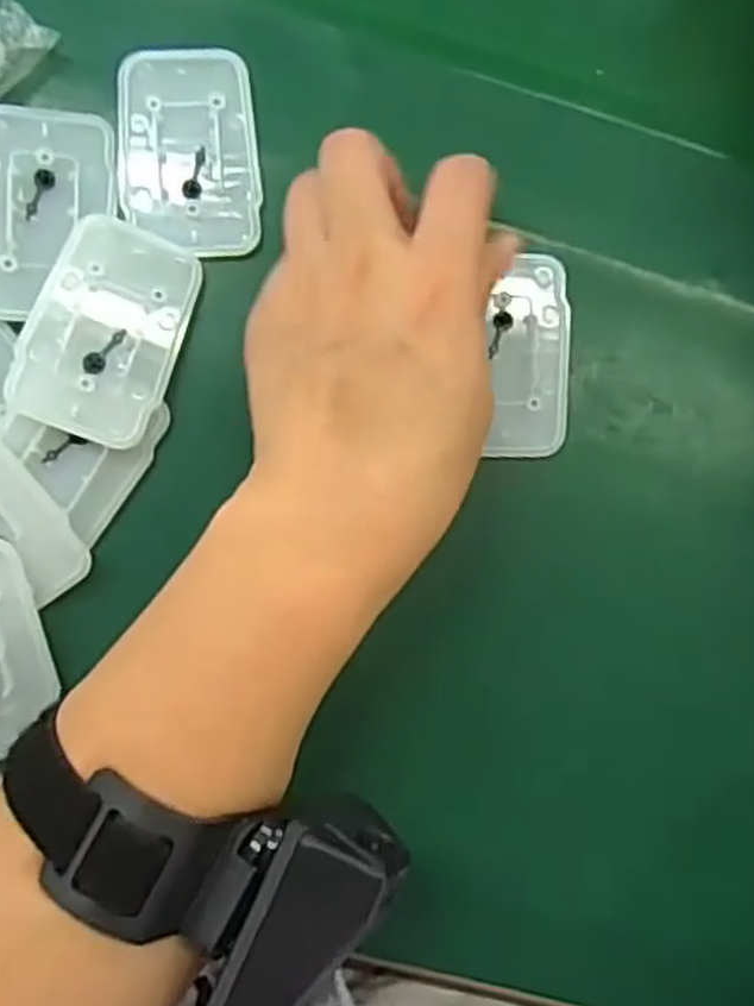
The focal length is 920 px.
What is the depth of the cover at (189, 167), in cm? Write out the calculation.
Edges: (202, 49), (202, 260)
Physical size ~ 7.0 cm
Apparent size = 260 - 49 = 211 px
Distance = focal length * physical size / apparent size = 920 * 7.0 / 211 = 30.5 cm
